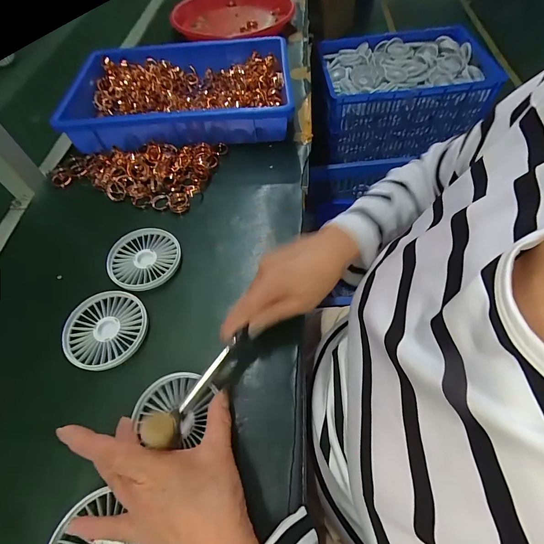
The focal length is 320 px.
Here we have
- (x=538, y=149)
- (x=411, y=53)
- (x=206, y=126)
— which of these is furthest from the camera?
(x=411, y=53)

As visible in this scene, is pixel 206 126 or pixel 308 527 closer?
pixel 308 527

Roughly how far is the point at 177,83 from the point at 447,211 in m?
0.523

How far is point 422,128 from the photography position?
1331mm

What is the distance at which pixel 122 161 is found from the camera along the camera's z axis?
46.8 cm

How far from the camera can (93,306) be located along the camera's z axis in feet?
1.196

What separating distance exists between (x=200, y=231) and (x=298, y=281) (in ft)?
0.603

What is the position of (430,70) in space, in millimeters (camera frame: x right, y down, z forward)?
(687, -873, 1363)

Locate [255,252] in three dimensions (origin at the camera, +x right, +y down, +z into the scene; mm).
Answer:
(-21, -25, 403)

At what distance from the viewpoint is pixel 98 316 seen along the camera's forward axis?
363 millimetres

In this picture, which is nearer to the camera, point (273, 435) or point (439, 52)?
point (273, 435)

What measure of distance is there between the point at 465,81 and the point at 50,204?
1.513m

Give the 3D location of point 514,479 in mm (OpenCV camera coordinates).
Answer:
(109, 93, 142)

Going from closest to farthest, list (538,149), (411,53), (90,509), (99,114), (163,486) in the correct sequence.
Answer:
1. (538,149)
2. (163,486)
3. (90,509)
4. (99,114)
5. (411,53)

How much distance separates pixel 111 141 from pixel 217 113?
17.7 cm

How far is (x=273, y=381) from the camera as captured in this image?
0.332m

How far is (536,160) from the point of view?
0.190 m

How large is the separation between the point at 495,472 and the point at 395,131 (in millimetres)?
1439

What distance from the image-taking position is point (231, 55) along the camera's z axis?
603 mm

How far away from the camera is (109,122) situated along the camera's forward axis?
452 mm

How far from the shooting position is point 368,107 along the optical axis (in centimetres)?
124.4

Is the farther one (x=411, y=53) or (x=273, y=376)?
(x=411, y=53)

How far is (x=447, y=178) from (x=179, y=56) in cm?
53.7
